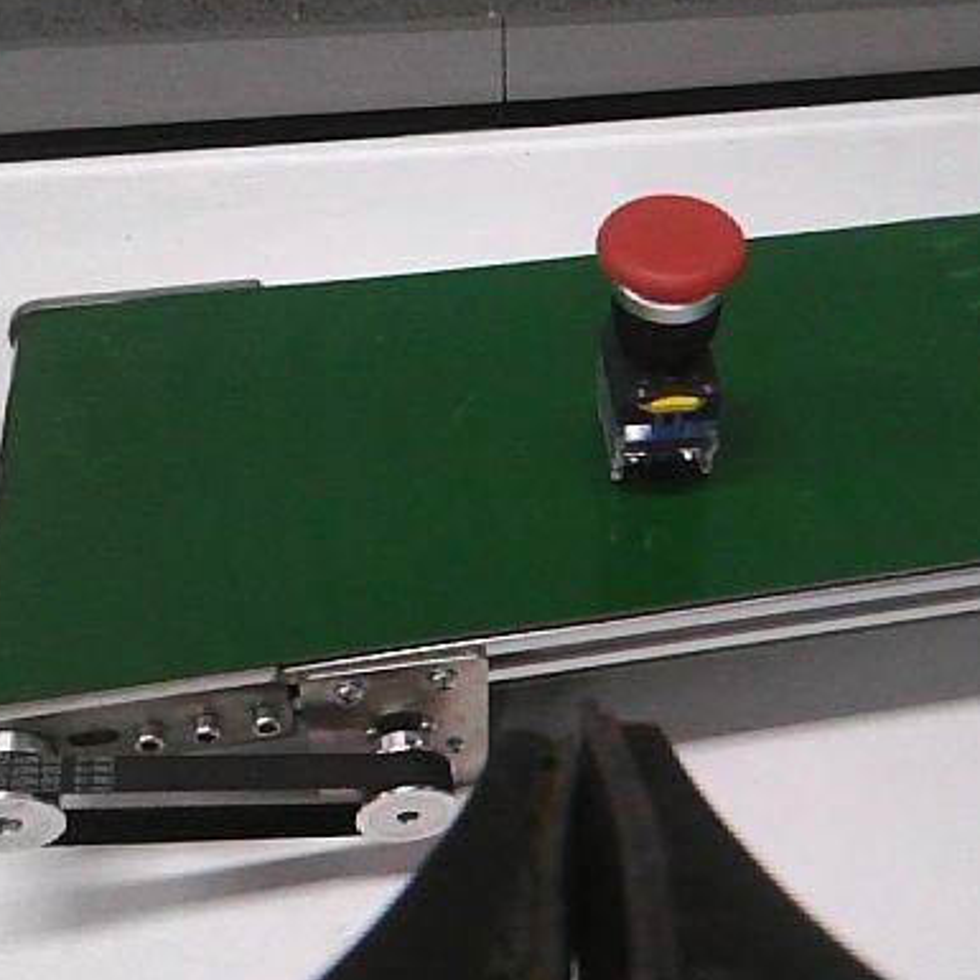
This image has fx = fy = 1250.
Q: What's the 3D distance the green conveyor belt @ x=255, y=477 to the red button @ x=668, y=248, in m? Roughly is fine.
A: 0.14m.
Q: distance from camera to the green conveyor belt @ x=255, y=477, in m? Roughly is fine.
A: 0.36m.
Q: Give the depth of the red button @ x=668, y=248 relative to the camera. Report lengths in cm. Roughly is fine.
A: 31cm.
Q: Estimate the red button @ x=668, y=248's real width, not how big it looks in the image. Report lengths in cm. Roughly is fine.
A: 4cm.
